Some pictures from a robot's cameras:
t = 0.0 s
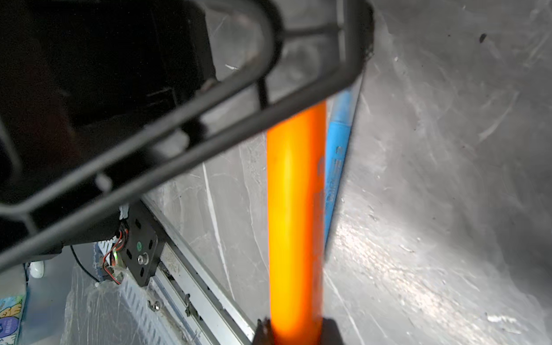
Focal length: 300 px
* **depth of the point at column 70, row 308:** 506 mm
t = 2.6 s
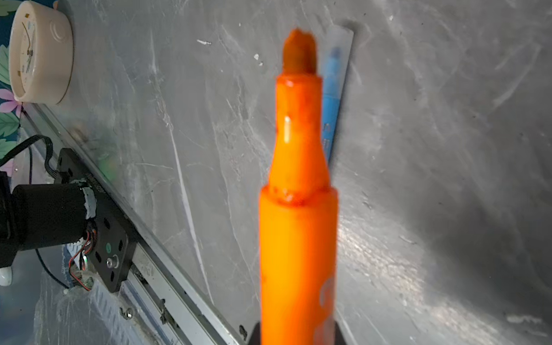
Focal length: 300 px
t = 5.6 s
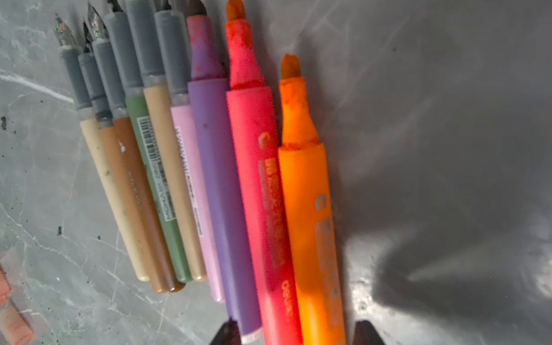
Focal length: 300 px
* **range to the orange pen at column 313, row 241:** 96 mm
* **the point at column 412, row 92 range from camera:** 83 mm
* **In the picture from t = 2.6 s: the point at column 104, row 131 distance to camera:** 361 mm
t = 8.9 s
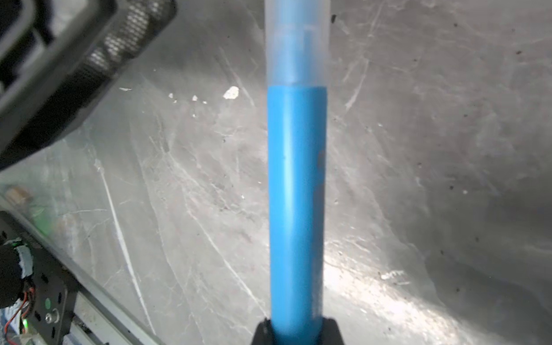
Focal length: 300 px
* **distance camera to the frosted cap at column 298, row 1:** 61 mm
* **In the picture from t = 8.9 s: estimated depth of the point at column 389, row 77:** 153 mm
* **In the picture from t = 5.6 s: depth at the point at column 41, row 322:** 279 mm
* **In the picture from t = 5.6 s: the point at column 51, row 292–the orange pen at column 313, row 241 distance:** 255 mm
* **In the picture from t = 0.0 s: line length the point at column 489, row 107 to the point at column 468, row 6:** 54 mm
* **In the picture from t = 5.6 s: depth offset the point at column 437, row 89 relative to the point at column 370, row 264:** -24 mm
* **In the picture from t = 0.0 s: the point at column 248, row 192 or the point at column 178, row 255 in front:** The point at column 248, row 192
